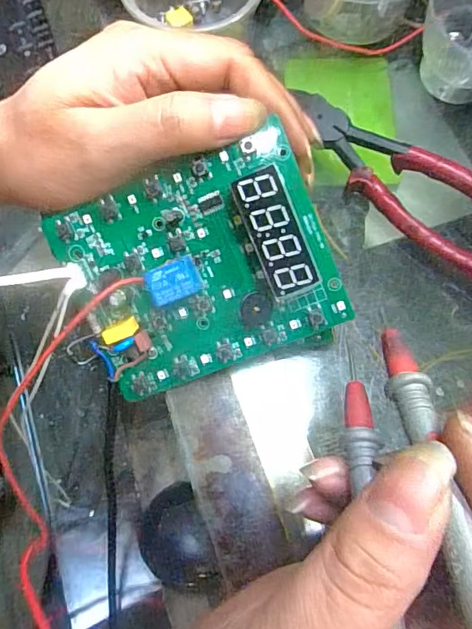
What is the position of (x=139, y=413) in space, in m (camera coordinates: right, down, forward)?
(-0.070, 0.072, 0.344)

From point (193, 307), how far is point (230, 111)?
84mm

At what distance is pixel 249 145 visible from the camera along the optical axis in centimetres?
19.6

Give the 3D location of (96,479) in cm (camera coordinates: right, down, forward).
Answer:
(-9.8, 11.6, 33.5)

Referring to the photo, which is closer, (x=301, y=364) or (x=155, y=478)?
(x=155, y=478)

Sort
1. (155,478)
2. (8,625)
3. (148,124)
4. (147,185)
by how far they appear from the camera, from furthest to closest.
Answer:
(8,625), (155,478), (147,185), (148,124)

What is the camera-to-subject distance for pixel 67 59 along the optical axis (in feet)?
0.610

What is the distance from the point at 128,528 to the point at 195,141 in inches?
10.22

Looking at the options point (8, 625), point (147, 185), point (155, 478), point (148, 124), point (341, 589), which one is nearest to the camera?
point (341, 589)

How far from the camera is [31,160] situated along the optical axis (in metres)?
0.196

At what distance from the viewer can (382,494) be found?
121 millimetres

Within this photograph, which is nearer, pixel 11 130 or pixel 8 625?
pixel 11 130

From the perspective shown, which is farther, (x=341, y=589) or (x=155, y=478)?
(x=155, y=478)

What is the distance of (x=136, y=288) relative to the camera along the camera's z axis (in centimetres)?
21.5

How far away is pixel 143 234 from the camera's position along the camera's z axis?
0.209 meters

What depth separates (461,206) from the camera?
29.3cm

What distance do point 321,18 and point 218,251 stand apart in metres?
0.181

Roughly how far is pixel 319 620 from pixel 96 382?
266 mm

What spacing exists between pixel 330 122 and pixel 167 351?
153mm

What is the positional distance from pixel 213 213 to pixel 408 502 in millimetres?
136

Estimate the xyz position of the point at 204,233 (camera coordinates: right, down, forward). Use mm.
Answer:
(-14, -35, 207)

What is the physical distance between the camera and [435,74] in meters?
0.276

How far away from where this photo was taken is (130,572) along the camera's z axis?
31.0 centimetres
